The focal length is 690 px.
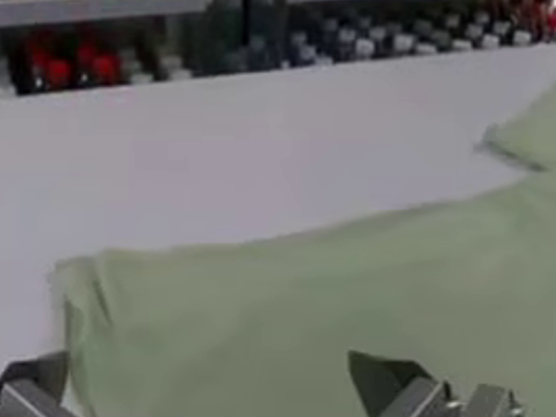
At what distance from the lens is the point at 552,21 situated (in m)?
1.463

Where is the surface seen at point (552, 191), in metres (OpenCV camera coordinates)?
(0.172, -0.011, 0.467)

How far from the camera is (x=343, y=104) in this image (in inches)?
21.61

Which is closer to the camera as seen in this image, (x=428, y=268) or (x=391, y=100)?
(x=428, y=268)

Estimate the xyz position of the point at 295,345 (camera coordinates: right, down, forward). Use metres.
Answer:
(0.007, 0.063, 0.321)

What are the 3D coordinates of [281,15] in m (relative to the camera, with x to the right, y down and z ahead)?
(0.001, -0.289, 1.035)

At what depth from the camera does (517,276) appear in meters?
0.386

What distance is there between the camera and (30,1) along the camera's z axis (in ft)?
3.131

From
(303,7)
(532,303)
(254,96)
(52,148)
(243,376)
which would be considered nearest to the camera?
(243,376)

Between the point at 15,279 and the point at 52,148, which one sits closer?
the point at 15,279

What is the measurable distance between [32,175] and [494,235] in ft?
0.924

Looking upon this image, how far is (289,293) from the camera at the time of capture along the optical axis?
0.351 metres

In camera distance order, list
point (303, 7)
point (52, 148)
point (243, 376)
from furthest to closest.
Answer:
point (303, 7) → point (52, 148) → point (243, 376)

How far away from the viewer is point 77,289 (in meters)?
0.335

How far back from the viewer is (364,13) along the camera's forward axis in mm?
1441

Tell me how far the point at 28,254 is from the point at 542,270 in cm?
27.7

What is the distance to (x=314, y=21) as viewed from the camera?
137.2 cm

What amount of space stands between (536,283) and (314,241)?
116mm

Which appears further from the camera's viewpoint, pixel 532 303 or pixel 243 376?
pixel 532 303

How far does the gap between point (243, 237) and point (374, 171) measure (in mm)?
122

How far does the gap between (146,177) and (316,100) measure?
0.178 m

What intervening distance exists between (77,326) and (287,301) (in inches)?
4.08

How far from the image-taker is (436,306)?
357 mm
